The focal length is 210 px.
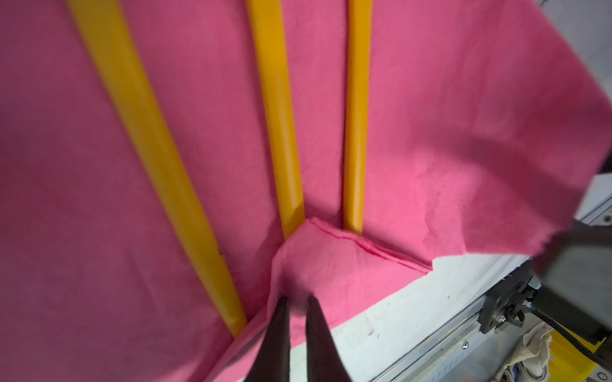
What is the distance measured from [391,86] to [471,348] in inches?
14.46

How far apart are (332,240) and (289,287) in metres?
0.025

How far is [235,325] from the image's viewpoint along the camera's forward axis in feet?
0.274

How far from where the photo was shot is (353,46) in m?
0.062

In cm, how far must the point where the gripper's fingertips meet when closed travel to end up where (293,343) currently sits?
2.4

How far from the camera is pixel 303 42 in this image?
0.192ft

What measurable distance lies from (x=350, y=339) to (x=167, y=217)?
135 mm

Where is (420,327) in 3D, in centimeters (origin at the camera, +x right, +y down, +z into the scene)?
(10.3, 11.2, 18.5)

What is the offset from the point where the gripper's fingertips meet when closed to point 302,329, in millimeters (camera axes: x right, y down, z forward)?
(1, 12, 8)

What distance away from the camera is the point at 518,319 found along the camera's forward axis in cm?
26.3

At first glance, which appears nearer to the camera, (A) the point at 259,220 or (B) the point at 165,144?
(B) the point at 165,144

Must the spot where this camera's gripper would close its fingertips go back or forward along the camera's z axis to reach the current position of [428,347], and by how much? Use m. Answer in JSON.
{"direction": "forward", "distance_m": 0.121}

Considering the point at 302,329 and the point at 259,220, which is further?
the point at 302,329

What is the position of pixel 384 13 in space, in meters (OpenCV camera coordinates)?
(0.025, -0.049, 0.064)

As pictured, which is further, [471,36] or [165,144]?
[471,36]

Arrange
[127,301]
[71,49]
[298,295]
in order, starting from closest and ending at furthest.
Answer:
[71,49] < [127,301] < [298,295]

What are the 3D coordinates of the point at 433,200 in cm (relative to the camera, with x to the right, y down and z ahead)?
(6.7, 0.6, 10.8)

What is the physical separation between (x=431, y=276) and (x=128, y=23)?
0.196 metres

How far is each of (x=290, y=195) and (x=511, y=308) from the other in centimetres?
33.9

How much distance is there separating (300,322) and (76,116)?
10.2cm

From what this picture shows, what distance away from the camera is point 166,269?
0.066 meters

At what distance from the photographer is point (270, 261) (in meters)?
0.084

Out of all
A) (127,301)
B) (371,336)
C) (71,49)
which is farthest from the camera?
(371,336)

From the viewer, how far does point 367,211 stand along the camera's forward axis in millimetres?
95

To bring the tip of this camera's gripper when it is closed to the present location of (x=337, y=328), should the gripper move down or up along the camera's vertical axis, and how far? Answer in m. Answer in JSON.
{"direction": "down", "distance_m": 0.026}

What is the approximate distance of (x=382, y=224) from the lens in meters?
0.102

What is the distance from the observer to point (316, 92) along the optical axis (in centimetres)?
6.5
